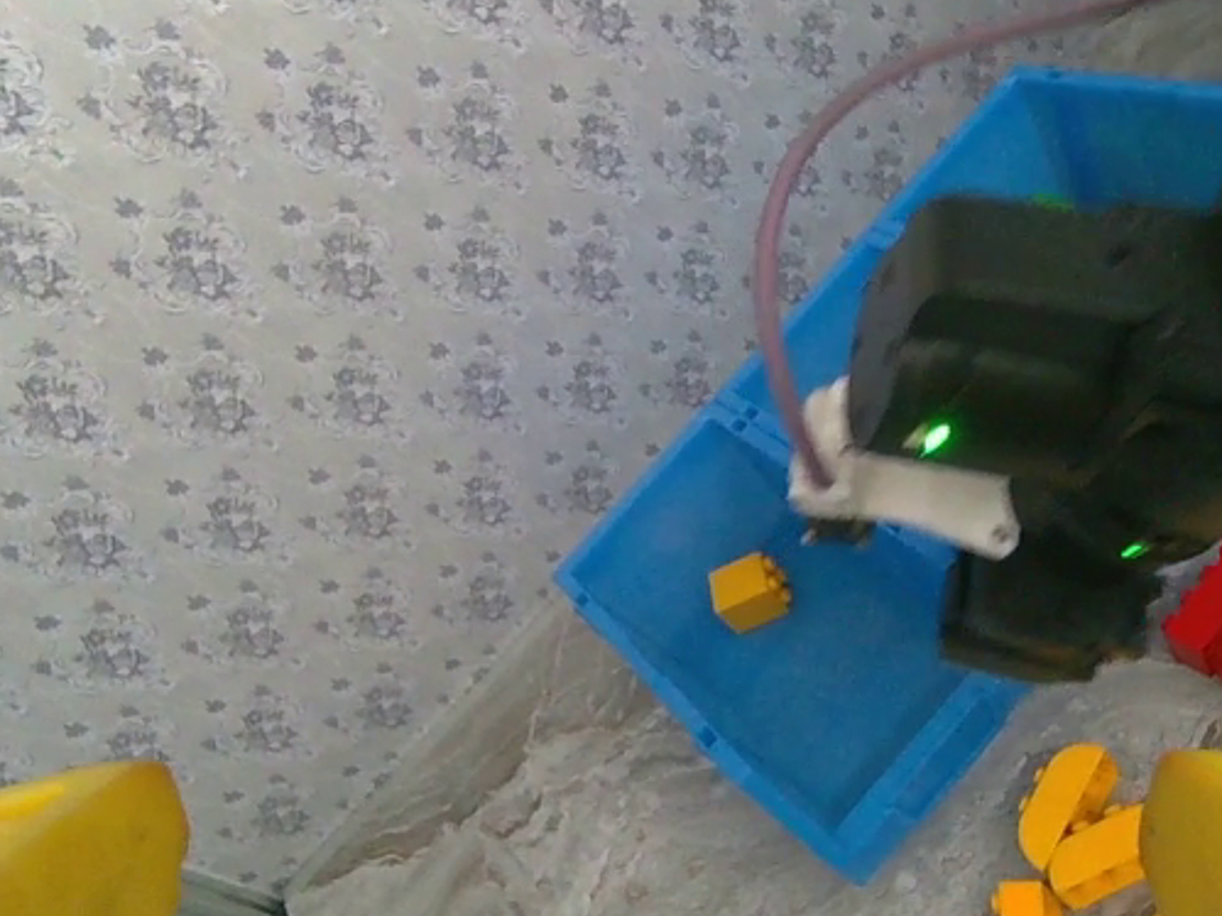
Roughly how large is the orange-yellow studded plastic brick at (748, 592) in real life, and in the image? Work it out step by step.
Physical size ≈ 4.7 cm
Opposite edges: (717, 609), (782, 576)
Apparent size = √((782 - 717)² + (609 - 576)²) = 73 px
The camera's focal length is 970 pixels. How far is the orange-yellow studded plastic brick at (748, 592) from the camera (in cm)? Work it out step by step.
Depth = focal length × physical size / apparent size = 970 × 4.7 / 73 = 62.5 cm
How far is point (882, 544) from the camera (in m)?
0.531
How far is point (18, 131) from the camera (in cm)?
49.0
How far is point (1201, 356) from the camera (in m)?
0.211
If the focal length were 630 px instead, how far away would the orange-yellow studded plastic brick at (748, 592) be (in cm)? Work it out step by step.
Depth = focal length × physical size / apparent size = 630 × 4.7 / 73 = 40.6 cm
